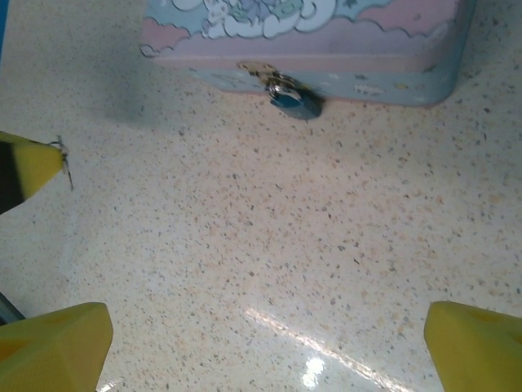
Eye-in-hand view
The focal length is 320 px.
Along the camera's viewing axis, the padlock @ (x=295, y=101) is 18.9 cm out.
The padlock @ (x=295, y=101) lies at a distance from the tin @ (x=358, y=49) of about 6.8 cm.
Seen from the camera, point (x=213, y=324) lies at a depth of 25.0 cm.
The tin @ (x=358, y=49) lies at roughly 12.3 cm from the camera.
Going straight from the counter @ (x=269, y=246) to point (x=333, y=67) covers 12.9 cm.
